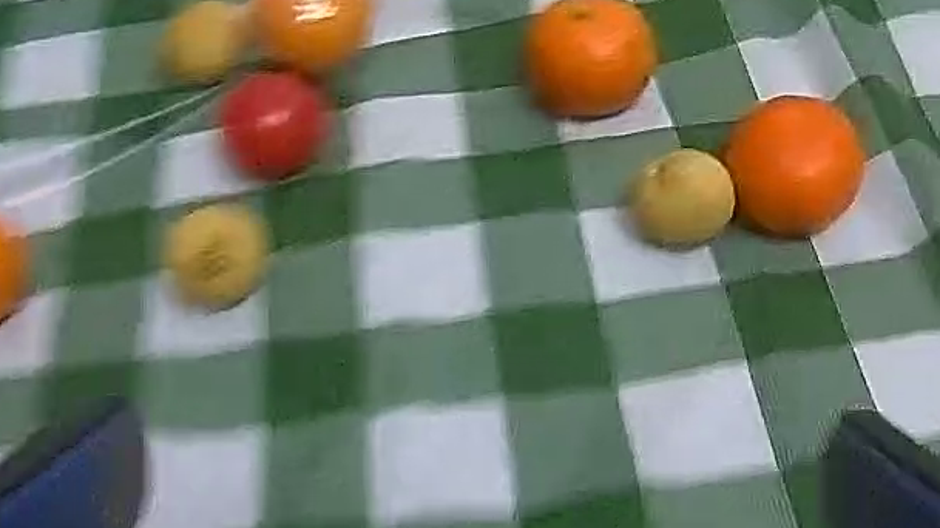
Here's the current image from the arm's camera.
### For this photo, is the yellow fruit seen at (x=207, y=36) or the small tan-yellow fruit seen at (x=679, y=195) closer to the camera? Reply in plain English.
That would be the small tan-yellow fruit.

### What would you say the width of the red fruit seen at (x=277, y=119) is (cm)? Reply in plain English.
roughly 3.1 cm

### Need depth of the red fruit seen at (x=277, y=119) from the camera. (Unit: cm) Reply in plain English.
I'd estimate 32.4 cm.

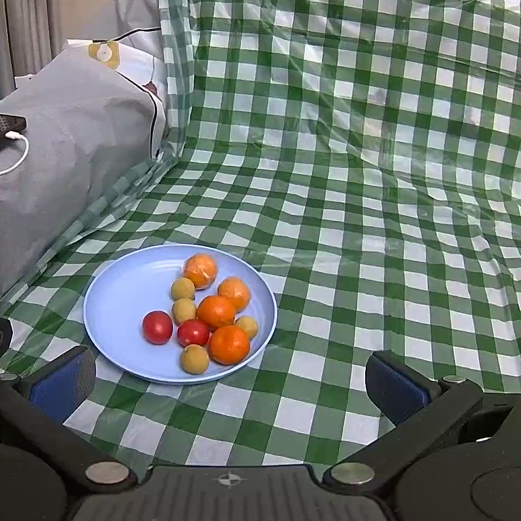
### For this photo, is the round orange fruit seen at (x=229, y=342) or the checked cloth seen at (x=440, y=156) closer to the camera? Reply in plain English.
That would be the round orange fruit.

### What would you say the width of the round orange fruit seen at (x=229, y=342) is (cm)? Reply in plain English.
roughly 3.7 cm

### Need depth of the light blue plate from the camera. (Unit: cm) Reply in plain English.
I'd estimate 45.4 cm.

